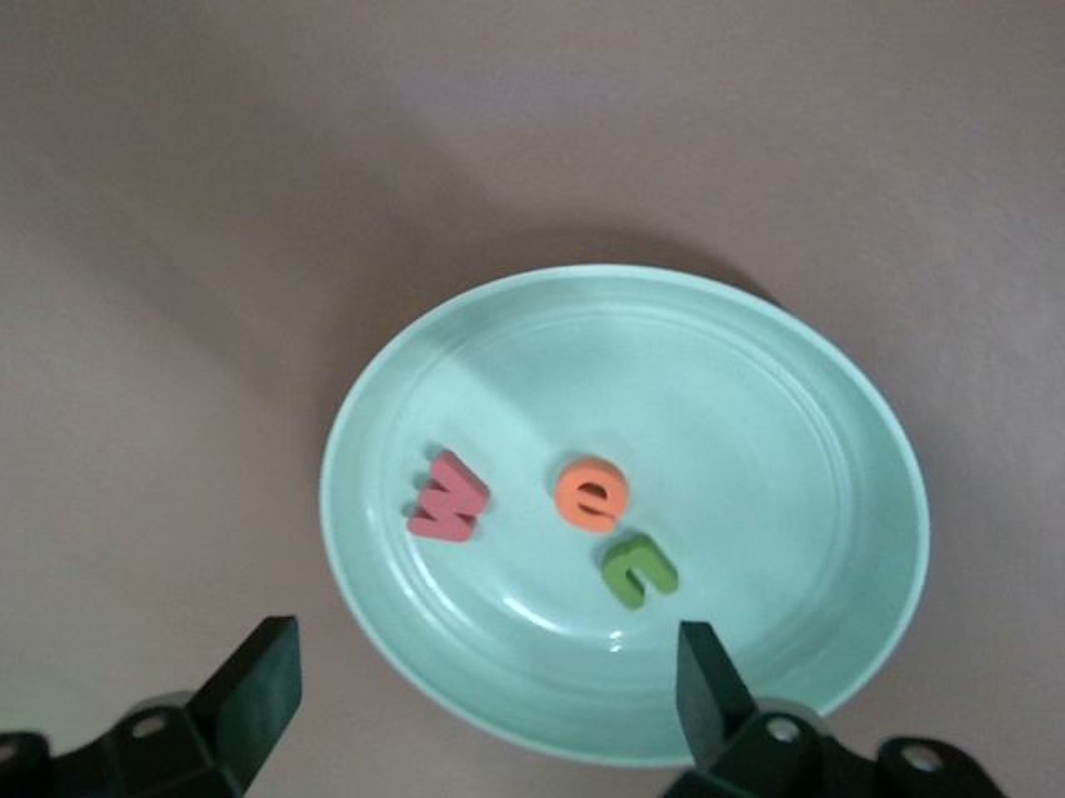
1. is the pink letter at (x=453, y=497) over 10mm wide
yep
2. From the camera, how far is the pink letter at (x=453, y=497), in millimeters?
approx. 233mm
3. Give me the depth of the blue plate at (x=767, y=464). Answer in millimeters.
approx. 213mm
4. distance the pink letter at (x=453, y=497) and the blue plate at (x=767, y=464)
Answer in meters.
approx. 0.109m
